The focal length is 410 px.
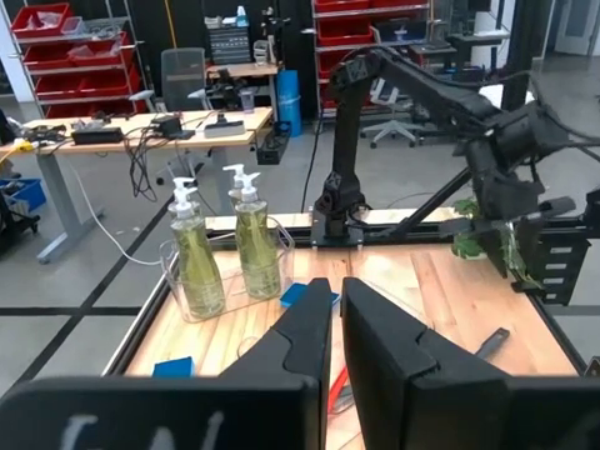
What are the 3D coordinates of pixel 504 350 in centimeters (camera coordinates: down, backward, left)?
(20.5, -65.5, -33.4)

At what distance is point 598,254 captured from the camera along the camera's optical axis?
229.7cm

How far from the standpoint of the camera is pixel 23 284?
8.013 feet

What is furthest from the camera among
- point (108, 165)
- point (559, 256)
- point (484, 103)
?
point (108, 165)

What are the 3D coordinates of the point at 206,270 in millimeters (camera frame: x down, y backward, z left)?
(85, -753, 173)

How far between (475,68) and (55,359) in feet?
13.125

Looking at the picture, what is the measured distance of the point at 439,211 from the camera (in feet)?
3.452

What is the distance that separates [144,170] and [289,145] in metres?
2.217

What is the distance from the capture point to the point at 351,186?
91.7cm

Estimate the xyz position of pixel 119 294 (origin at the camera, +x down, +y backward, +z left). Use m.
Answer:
(0.393, -2.286, 1.026)

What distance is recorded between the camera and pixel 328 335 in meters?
0.075

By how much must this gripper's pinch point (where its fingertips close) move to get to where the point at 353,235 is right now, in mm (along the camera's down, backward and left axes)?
(5, -861, -116)

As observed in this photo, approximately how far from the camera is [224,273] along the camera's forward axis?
2.985 feet

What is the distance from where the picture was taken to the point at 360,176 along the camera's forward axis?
3492mm

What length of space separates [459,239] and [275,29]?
4.001 meters

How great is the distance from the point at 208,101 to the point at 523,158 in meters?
2.831

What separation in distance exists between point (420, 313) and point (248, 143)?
5.008ft

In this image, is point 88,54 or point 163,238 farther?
point 88,54

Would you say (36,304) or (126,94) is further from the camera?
(126,94)

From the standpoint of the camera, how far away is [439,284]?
32.21 inches

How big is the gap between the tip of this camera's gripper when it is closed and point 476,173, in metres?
0.558

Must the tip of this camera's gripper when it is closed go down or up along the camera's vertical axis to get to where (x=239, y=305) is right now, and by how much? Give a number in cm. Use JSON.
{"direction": "down", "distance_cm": 14.1}

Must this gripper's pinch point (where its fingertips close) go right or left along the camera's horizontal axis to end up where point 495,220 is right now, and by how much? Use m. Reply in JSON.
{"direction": "right", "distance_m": 0.277}

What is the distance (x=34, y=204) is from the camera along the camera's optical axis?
328.5 centimetres

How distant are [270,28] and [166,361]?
13.625 ft

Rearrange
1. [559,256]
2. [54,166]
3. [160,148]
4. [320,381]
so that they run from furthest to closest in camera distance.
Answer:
[54,166] → [160,148] → [559,256] → [320,381]

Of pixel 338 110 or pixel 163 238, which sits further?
pixel 163 238
